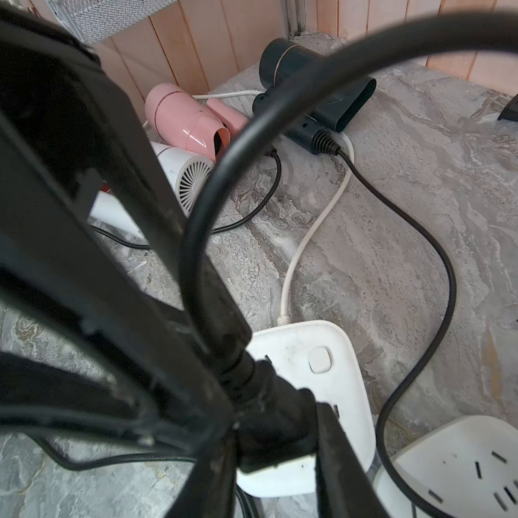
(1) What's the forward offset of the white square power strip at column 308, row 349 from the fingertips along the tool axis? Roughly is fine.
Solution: Around 10 cm to go.
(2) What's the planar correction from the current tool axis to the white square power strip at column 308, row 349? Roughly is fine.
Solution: The gripper should go 2 cm to the right and 6 cm down.
